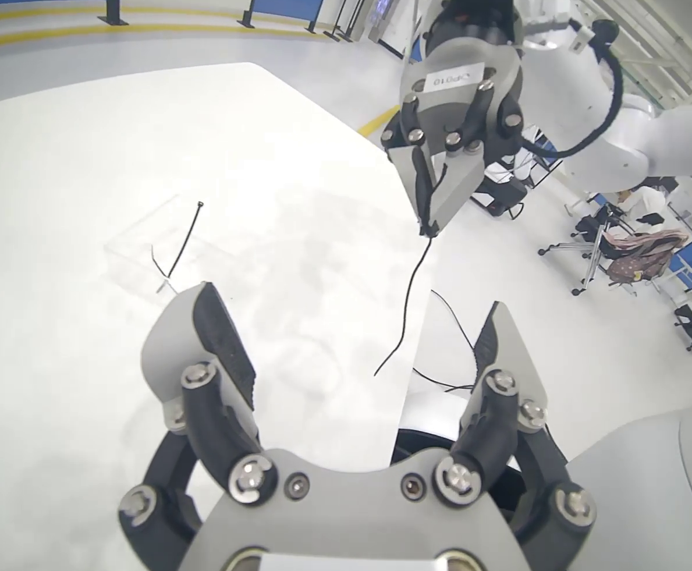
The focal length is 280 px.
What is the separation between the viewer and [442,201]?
0.15 m

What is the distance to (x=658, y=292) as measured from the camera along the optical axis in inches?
138.83

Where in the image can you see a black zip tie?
[409, 286]

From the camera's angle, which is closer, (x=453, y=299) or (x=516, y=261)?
(x=453, y=299)

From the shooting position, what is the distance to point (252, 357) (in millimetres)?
260

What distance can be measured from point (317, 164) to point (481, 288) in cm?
161.0

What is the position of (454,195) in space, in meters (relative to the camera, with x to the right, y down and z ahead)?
(0.059, -0.049, 0.150)

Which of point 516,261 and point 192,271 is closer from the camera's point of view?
point 192,271

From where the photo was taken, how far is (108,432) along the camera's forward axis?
0.18 meters

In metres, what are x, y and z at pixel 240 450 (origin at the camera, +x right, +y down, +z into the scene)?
(-0.026, 0.041, 0.067)

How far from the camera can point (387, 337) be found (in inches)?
13.64

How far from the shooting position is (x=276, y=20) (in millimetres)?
3115

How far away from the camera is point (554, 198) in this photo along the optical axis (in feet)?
12.22

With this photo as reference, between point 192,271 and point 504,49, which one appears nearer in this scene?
point 504,49

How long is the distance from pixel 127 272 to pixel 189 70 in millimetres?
474

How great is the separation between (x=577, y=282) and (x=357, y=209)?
9.698ft

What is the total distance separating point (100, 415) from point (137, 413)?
0.02 metres

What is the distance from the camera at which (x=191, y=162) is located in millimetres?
374
